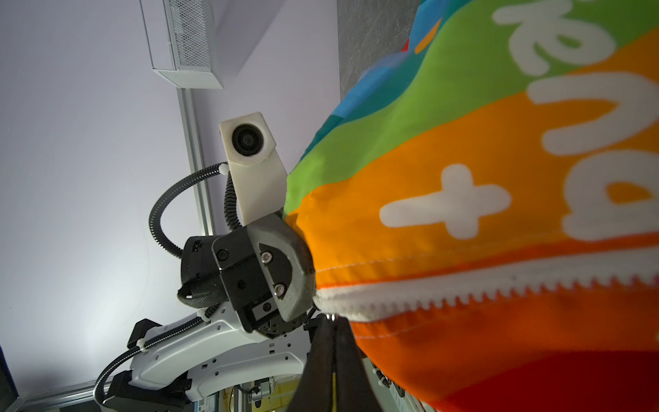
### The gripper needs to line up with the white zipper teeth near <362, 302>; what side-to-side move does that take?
Right: 0.5 in

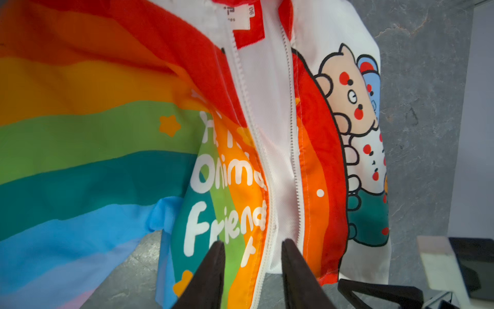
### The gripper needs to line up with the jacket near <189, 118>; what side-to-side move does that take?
Left: 1.9 in

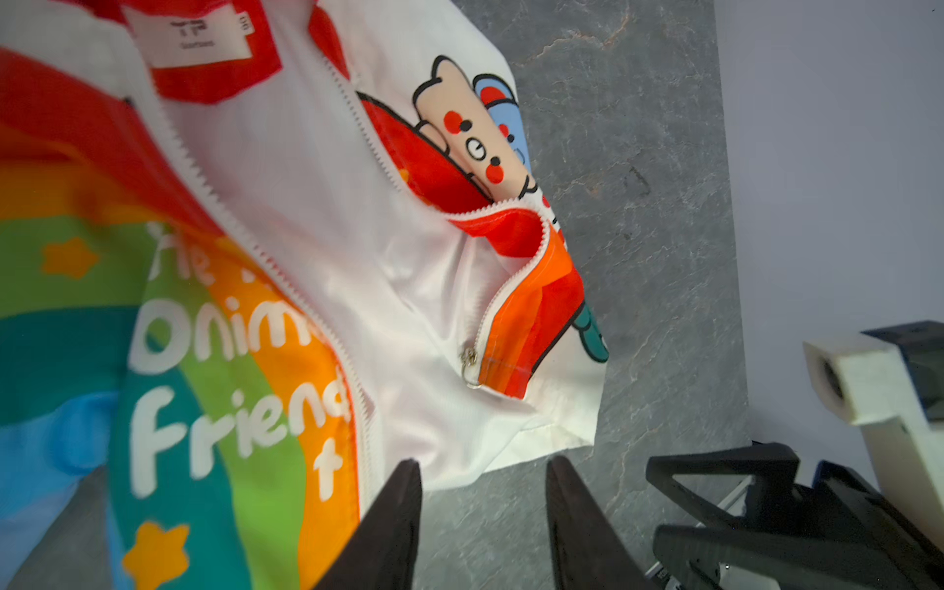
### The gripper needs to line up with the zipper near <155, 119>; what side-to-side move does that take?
Left: 4.5 in

